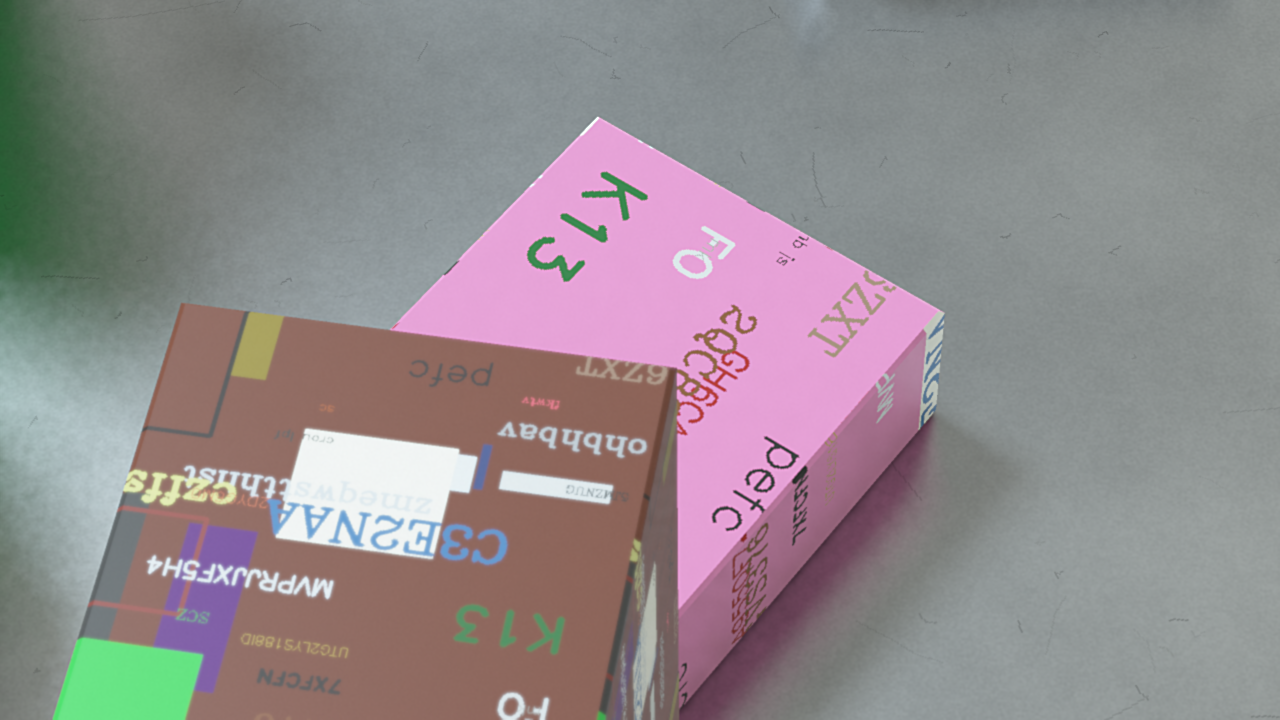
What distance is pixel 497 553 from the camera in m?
0.447

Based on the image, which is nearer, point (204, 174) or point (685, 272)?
point (685, 272)

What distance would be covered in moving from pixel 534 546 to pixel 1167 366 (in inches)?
9.54

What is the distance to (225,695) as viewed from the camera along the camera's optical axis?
0.436 metres

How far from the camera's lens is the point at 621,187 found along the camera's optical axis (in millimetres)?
651

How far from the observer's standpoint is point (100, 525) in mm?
646

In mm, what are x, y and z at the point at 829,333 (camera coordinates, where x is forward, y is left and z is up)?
(631, -32, 5)

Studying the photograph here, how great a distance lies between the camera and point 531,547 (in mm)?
448

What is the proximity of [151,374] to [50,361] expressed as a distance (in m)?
0.019

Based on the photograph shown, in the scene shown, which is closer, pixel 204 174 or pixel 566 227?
pixel 566 227

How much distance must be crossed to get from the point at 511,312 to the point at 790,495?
6.0cm

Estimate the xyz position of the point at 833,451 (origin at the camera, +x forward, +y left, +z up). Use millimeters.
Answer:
(622, -33, -15)

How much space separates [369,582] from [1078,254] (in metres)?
0.264

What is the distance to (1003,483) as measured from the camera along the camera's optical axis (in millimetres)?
649

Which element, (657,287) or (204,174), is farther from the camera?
(204,174)

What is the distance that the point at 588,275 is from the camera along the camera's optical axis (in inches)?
25.17

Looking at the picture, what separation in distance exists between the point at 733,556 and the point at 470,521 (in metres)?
0.160

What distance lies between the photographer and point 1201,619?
0.632 metres

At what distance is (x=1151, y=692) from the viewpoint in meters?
0.623

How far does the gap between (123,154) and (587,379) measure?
0.254 meters

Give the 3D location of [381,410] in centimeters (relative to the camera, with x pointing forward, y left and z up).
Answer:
(46.0, 3.2, -0.6)
